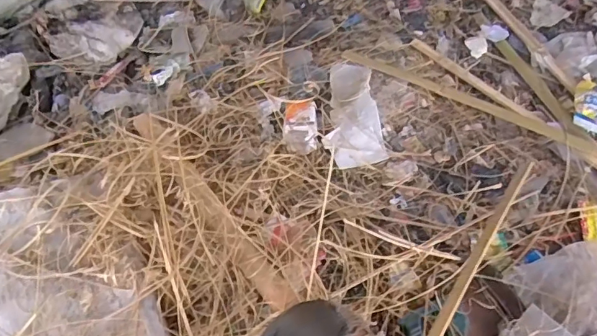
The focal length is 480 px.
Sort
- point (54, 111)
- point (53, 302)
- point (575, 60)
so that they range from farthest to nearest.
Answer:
1. point (575, 60)
2. point (54, 111)
3. point (53, 302)

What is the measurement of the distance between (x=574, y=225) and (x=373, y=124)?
39.9cm

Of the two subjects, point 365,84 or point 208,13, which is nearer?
point 365,84

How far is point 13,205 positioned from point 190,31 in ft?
1.858

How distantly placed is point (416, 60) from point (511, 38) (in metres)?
0.242

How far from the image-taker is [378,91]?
1.010 meters

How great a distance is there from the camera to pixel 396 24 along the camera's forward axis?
1.152m

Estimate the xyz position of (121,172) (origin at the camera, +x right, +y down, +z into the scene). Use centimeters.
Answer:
(-26.6, 0.7, 72.3)

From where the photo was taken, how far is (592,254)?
29.40 inches

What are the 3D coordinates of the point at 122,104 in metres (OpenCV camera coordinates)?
(-0.354, -0.128, 0.967)

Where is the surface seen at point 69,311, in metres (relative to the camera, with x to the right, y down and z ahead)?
(-0.301, 0.189, 0.631)

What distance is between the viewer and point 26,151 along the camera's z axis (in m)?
0.852

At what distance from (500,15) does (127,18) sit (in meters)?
0.886

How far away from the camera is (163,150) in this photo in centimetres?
76.3

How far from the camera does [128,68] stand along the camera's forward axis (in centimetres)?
103.7

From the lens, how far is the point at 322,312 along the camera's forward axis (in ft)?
1.691

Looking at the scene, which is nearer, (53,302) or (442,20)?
(53,302)

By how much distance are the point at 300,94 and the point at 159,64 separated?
31.0 centimetres

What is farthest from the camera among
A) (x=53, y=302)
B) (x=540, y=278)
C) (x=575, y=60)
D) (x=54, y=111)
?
(x=575, y=60)

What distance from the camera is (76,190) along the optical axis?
721 millimetres

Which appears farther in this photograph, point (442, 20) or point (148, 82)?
point (442, 20)

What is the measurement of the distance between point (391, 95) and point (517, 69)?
31.3 centimetres

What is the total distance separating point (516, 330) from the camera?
28.63 inches
